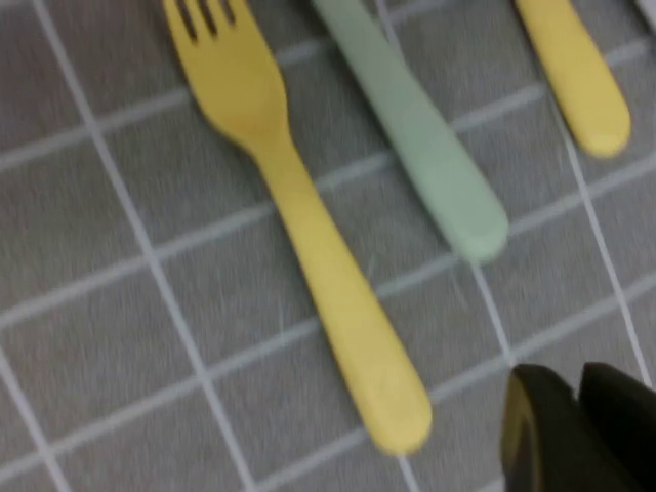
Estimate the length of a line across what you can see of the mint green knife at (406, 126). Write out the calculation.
Real size ≈ 1.9 cm
Endpoints: (388, 138), (436, 108)
Size in pixels = √((436 - 388)² + (138 - 108)²) = 57 px
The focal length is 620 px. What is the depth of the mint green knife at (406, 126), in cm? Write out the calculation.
Distance from the camera = focal length × real size / size in pixels = 620 × 1.9 / 57 = 20.7 cm
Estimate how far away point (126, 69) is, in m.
0.19
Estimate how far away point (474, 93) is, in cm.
22.1
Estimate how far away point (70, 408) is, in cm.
18.9
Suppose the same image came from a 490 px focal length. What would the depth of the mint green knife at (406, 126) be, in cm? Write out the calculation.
Distance from the camera = focal length × real size / size in pixels = 490 × 1.9 / 57 = 16.3 cm
